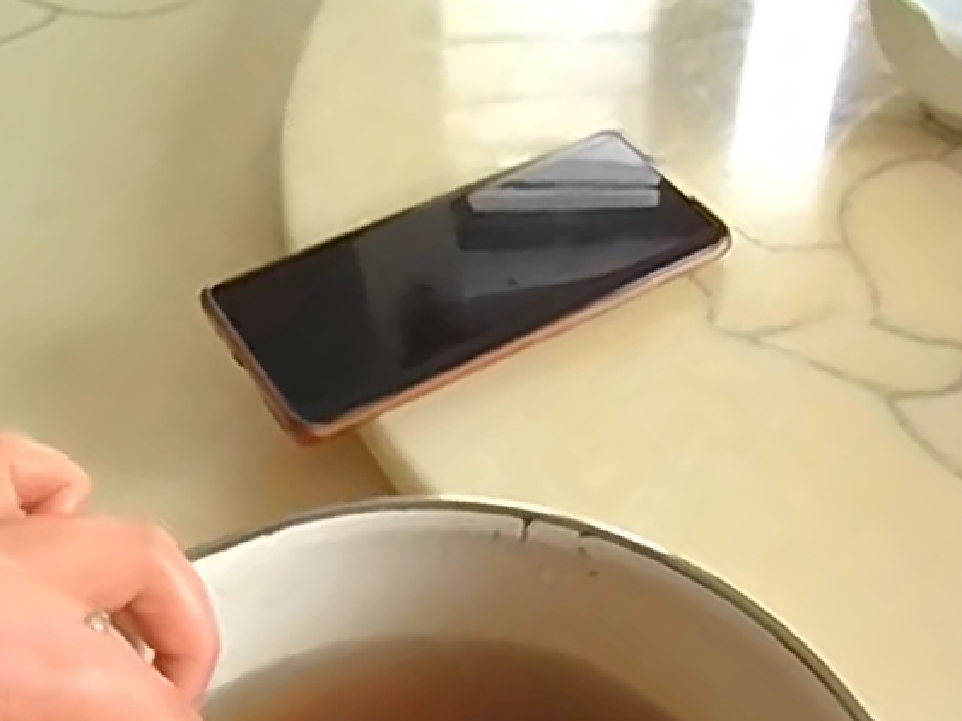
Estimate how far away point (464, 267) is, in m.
0.392
